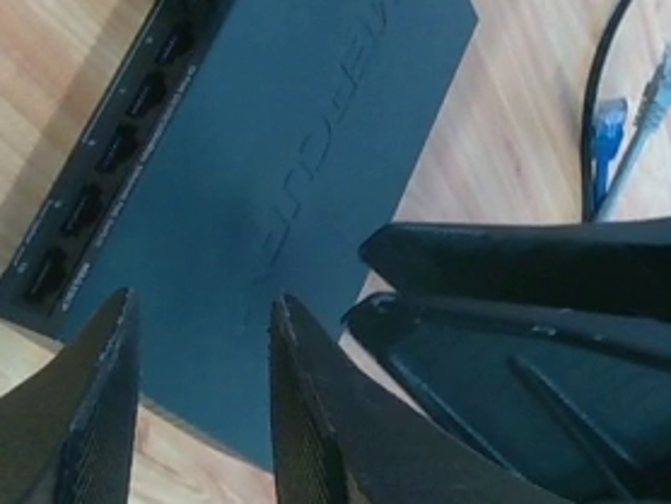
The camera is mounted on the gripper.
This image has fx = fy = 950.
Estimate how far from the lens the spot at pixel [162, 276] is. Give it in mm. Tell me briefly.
The camera is separated from the spot at pixel [162, 276] by 206 mm.
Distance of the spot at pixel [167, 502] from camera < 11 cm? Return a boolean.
false
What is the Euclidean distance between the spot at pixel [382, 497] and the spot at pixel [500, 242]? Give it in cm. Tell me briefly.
The distance from the spot at pixel [382, 497] to the spot at pixel [500, 242] is 16.3 cm.
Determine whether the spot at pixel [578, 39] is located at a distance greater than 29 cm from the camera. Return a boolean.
true
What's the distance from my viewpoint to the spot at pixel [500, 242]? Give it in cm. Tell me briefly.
The estimated depth of the spot at pixel [500, 242] from the camera is 23.5 cm.
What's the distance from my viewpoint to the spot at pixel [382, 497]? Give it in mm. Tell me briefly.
The camera sees the spot at pixel [382, 497] at a depth of 78 mm.
